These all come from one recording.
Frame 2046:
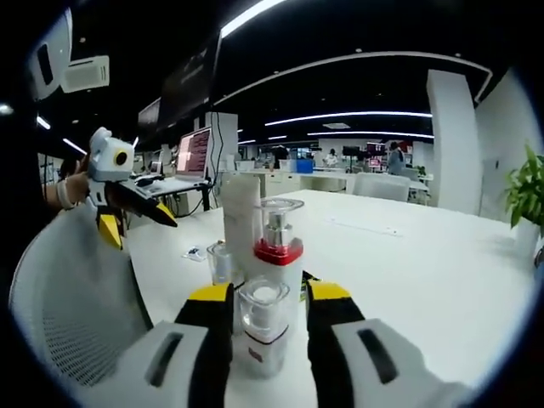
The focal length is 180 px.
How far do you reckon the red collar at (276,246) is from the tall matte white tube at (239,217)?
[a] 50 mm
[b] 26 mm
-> a
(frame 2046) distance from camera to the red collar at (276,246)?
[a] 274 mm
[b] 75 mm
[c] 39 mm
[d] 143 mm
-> d
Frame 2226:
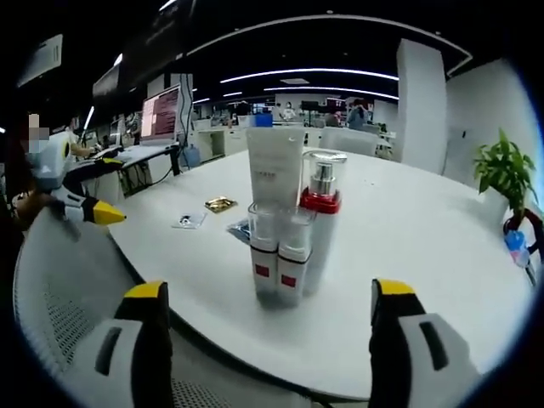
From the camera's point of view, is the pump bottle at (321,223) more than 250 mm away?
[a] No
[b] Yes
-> a
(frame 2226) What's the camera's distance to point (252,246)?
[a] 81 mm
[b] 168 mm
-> b
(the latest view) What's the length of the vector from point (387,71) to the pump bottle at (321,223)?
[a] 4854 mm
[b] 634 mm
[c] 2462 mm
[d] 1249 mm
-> a
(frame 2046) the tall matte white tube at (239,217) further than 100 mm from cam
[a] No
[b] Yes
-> b
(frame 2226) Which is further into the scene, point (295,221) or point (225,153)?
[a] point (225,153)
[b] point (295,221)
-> a
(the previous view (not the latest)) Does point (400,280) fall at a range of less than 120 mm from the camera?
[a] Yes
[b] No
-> b
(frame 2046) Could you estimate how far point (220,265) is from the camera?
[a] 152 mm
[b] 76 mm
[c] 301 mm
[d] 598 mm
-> a
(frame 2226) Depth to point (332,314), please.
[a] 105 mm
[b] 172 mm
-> b
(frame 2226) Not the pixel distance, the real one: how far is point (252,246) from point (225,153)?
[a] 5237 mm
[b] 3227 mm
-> b
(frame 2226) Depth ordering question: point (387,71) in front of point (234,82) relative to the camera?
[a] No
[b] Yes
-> b
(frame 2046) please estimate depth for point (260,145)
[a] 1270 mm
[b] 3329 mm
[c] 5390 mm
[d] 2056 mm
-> c
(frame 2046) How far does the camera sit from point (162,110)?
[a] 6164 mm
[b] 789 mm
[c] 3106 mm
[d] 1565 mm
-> b
